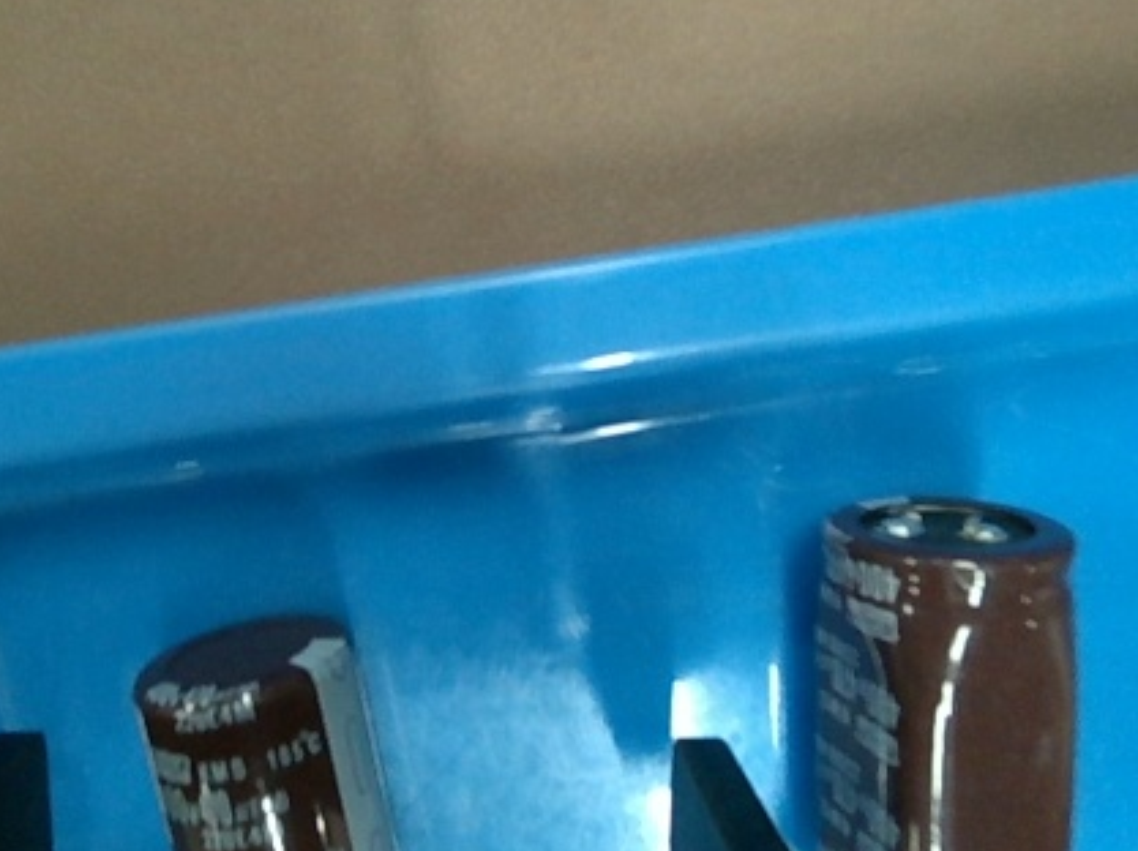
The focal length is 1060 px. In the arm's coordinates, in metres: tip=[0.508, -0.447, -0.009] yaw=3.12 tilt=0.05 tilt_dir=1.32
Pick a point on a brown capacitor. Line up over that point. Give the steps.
Brown capacitor: at (260, 822)
Where the gripper would land: (359, 796)
Error right in the picture: about -0.009 m
Error up in the picture: about 0.015 m (as if seen from straight overhead; perspective puts the point's pixel below the landing spot)
Picture right, in the arm's axes = (cos(yaw), sin(yaw)) = (cos(3.12), sin(3.12)) = (-1.000, 0.022)
Picture up, in the arm's axes = (-sin(yaw), cos(yaw)) = (-0.022, -1.000)
Move = error right * picture right + error up * picture up = -0.009 * (-1.000, 0.022) + 0.015 * (-0.022, -1.000) = (0.009, -0.015) m
Target = tip + move = (0.508, -0.447) + (0.009, -0.015) = (0.517, -0.462) m
Length of the move = sqrt(0.009^2 + (-0.015)^2) = 0.017 m
Already lined up (within 0.02 m)? 0.017 < 0.02, so yes
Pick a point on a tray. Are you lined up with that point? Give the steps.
Tray: at (364, 345)
Where the gripper would land: (359, 796)
Error right in the picture: about 0.005 m
Error up in the picture: about 0.074 m
Picture right, in the arm's axes = (cos(yaw), sin(yaw)) = (cos(3.12), sin(3.12)) = (-1.000, 0.022)
Picture up, in the arm's axes = (-sin(yaw), cos(yaw)) = (-0.022, -1.000)
Move = error right * picture right + error up * picture up = 0.005 * (-1.000, 0.022) + 0.074 * (-0.022, -1.000) = (-0.007, -0.074) m
Target = tip + move = (0.508, -0.447) + (-0.007, -0.074) = (0.501, -0.521) m
Length of the move = sqrt((-0.007)^2 + (-0.074)^2) = 0.074 m
Lined up (within 0.02 m)? 0.074 >= 0.02, so no
